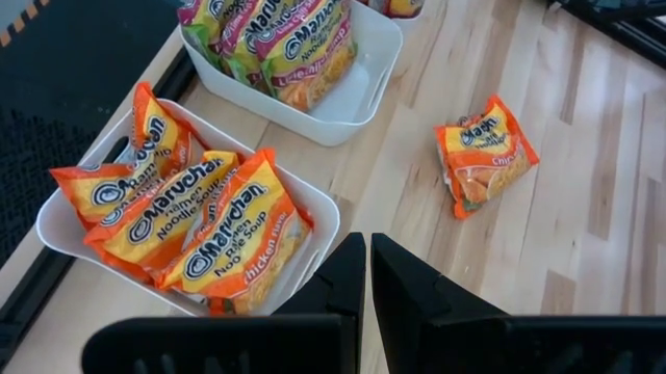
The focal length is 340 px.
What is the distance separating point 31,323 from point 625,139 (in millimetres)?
785

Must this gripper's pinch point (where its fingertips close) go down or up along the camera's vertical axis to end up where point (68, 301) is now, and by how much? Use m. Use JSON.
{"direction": "down", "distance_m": 0.080}

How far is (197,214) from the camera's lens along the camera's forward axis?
27.2 cm

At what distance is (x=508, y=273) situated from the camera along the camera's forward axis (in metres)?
0.416

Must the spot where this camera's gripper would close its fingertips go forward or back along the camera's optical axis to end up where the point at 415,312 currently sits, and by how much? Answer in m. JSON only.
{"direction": "back", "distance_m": 0.047}

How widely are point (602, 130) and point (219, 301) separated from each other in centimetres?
59.8

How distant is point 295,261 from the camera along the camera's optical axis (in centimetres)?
34.6

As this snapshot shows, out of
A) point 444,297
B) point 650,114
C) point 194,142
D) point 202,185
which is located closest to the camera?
point 444,297

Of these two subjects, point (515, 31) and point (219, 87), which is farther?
point (515, 31)

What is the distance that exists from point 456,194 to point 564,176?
0.200 m

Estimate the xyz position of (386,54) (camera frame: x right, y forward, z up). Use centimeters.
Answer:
(5.8, 38.8, 15.7)

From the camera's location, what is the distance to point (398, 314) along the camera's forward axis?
0.242ft

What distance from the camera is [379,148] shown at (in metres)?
0.414

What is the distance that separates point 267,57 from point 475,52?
0.345m

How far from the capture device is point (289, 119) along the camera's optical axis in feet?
1.180

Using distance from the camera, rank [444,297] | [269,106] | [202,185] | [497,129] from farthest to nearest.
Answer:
[497,129] > [269,106] > [202,185] > [444,297]

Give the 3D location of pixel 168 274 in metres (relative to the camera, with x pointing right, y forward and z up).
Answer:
(-0.117, 0.233, -0.059)

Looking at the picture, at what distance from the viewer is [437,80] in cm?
46.3

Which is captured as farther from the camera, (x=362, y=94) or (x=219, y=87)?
(x=362, y=94)

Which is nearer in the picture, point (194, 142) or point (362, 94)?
point (194, 142)

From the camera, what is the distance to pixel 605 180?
0.496m

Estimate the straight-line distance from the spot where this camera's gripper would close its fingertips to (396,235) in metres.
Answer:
0.289

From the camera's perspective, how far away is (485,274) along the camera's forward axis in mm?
407

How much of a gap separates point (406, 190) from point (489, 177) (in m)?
0.098

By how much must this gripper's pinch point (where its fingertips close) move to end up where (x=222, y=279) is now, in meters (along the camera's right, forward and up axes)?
(-0.099, 0.151, -0.051)

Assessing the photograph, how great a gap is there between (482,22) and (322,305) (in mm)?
579

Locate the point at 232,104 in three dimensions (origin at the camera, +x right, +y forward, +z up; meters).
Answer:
(-0.116, 0.377, 0.096)
